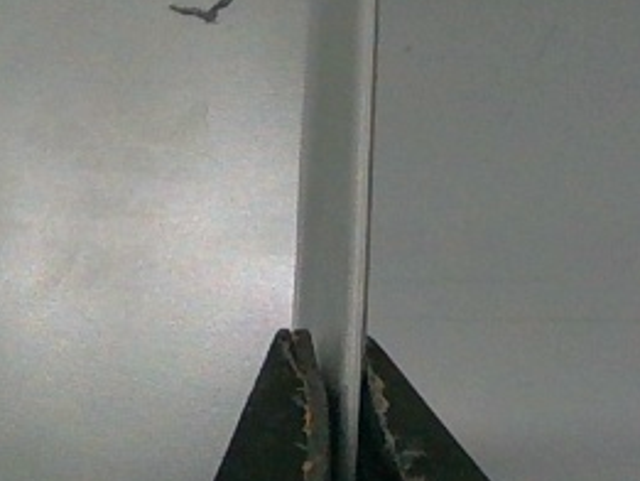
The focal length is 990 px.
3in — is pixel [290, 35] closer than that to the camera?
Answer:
No
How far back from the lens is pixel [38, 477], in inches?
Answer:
Depth: 4in.
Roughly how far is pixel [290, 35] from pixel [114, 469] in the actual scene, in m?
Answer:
Roughly 0.06m in a straight line.
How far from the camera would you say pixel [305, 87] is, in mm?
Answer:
Estimated at 119mm.
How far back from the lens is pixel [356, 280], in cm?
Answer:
About 10cm.
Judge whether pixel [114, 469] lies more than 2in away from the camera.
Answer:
Yes
